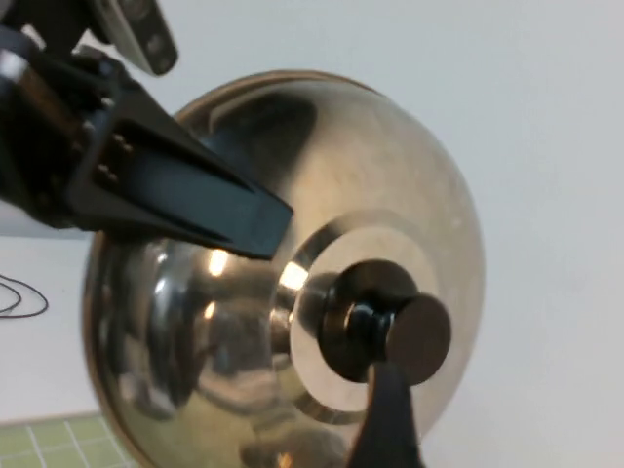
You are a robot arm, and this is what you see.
Prompt: Could you estimate how far the spot at column 51, row 121 is from the camera (centimetres)? A rough figure will do.
Response: 18

Prompt: Of the spot at column 446, row 134 and the lid at column 225, row 322, which is a longer way from the camera?
Response: spot at column 446, row 134

Prompt: From the camera's viewpoint, is the spot at column 571, row 236 closer in than the spot at column 27, row 95?
Response: no

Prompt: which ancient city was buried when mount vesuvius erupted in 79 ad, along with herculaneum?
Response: pompeii

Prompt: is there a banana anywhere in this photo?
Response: no, there isn't one

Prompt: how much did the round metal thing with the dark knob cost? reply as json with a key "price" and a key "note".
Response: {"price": null, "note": "can't tell the price from a photo"}

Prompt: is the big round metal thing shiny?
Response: yes, it's shiny

Prompt: Find the distance between the spot at column 612, row 52 and the camera. I need it in centimetres. A rough figure will do.
Response: 49

